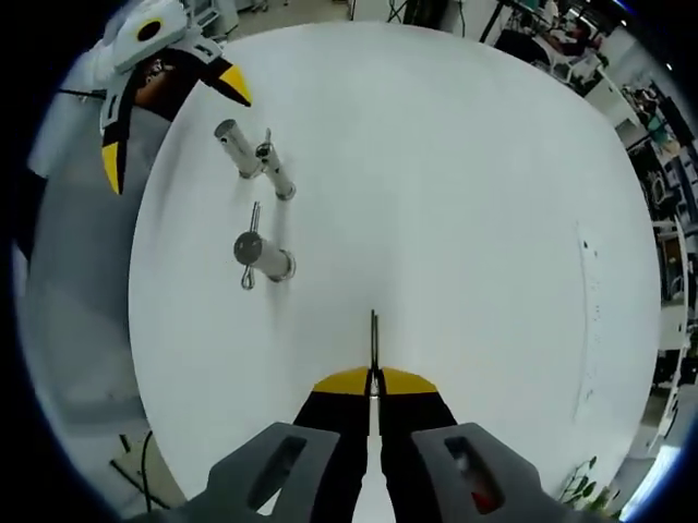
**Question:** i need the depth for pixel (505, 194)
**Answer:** 20.5cm.

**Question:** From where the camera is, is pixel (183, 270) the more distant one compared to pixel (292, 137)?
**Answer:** No.

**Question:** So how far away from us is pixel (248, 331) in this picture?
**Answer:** 17.2cm.

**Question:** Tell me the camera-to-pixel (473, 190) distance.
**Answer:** 20.3cm.

